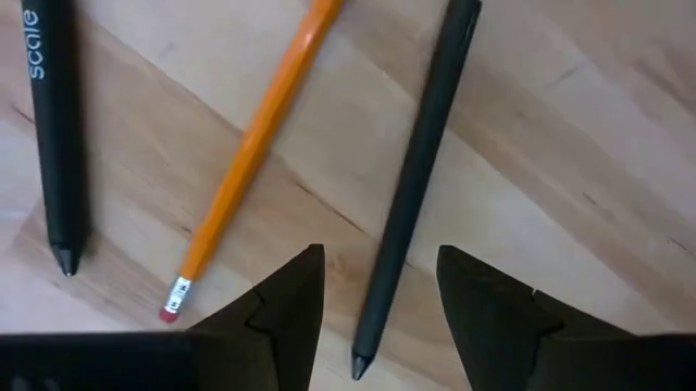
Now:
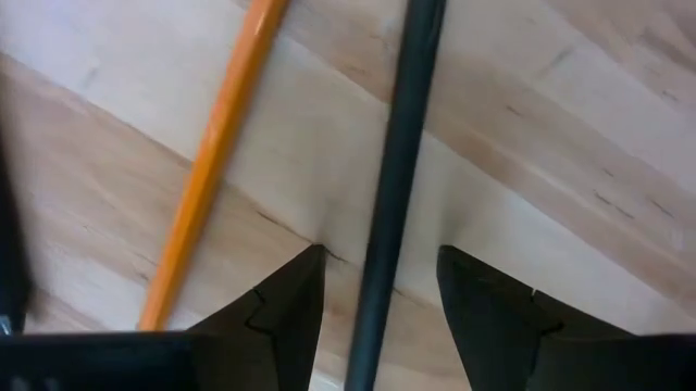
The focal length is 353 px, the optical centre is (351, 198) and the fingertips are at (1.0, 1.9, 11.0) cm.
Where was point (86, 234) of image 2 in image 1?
[143, 188]
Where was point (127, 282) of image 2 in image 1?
[174, 235]
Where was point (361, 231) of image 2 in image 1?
[381, 210]
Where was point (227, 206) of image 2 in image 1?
[270, 174]
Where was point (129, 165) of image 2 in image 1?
[188, 130]
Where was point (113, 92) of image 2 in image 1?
[184, 65]
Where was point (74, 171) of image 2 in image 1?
[140, 130]
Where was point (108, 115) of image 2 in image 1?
[176, 84]
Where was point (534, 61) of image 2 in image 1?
[543, 75]
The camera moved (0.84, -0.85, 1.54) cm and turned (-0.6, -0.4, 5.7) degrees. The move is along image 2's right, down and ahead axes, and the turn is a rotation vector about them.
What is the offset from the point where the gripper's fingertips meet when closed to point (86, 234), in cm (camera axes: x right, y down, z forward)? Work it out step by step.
In image 1: (143, 188)
Lens distortion: small
Corrected for the turn = (143, 188) rotated by (0.6, 0.4, -5.7) degrees = (146, 205)
Disparity in x = 146 − 86 = 60 px
Pixels from centre = 146 − 351 = -205 px
Depth = (focal length × move right − pixels from centre × move ahead) / disparity = (353 × 0.84 − (-205) × 1.54) / 60 = (296.52 − (-315.7)) / 60 = 612.22 / 60 = 10.2 cm
Right of the camera = (x − centre x) × depth / focal length = (86 − 351) × 10.2 / 353 = -7.7 cm
Down from the camera = (y − centre y) × depth / focal length = (234 − 198) × 10.2 / 353 = 1.0 cm
From the fingertips = (right, down, depth) − fingertips = (-7.7, 1.0, 10.2) − (1.0, 1.9, 11.0) = (-8.7, -0.9, -0.8) cm
Between the fingers? no
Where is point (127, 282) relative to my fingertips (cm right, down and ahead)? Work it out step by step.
In image 1: (174, 235)
Lens distortion: small
Corrected for the turn = (174, 235) rotated by (0.6, 0.4, -5.7) degrees = (182, 248)
Disparity in x = 182 − 127 = 55 px
Pixels from centre = 182 − 351 = -169 px
Depth = (focal length × move right − pixels from centre × move ahead) / disparity = (353 × 0.84 − (-169) × 1.54) / 55 = (296.52 − (-260.26)) / 55 = 556.78 / 55 = 10.1 cm
Right of the camera = (x − centre x) × depth / focal length = (127 − 351) × 10.1 / 353 = -6.4 cm
Down from the camera = (y − centre y) × depth / focal length = (282 − 198) × 10.1 / 353 = 2.4 cm
From the fingertips = (right, down, depth) − fingertips = (-6.4, 2.4, 10.1) − (1.0, 1.9, 11.0) = (-7.4, 0.5, -0.9) cm
Between the fingers? no
